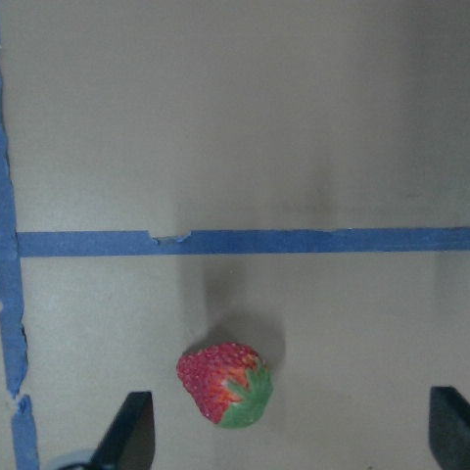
### Am I, at my fingertips, closer than 5 cm to the small red green-capped strawberry near (225,376)?
yes

